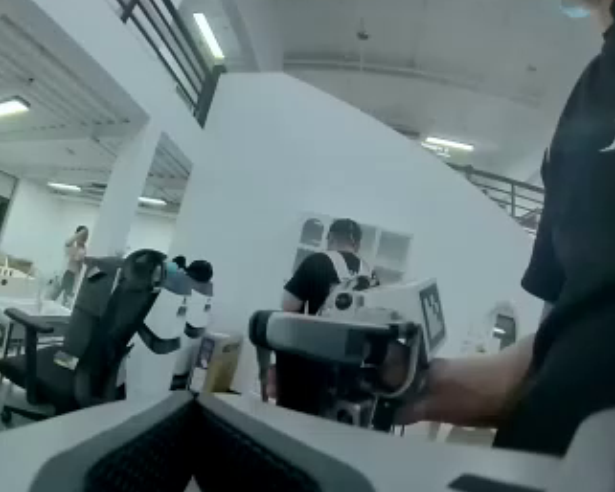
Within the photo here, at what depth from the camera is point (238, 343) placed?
2.267 m

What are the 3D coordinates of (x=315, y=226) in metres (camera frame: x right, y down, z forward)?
(0.069, -0.165, 2.611)

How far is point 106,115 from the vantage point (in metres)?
2.596

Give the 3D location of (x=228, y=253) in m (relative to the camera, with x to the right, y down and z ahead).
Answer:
(-0.737, 0.072, 2.731)

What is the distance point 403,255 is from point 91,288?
2462mm

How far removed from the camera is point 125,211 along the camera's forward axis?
203.3cm

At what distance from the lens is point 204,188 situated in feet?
9.625

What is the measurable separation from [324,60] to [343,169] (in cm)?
389.4

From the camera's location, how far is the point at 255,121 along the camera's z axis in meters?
3.085

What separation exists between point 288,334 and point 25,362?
1.235 metres

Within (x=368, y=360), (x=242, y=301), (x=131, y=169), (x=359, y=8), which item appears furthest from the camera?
(x=359, y=8)

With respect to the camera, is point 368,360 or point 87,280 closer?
point 368,360

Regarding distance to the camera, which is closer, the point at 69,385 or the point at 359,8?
the point at 69,385

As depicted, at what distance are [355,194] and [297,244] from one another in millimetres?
757

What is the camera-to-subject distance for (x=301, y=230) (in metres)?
2.617

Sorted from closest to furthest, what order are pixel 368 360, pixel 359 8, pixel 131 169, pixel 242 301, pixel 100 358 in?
pixel 368 360
pixel 100 358
pixel 131 169
pixel 242 301
pixel 359 8

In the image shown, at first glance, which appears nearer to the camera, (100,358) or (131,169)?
(100,358)

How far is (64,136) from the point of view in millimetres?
2799

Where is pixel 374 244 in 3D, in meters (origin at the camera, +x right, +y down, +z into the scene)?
(0.580, -0.017, 2.662)

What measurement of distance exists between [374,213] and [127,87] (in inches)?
93.11

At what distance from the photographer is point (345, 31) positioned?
4711 mm

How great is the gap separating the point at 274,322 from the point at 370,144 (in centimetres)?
307.6

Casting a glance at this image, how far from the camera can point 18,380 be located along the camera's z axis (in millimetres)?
716
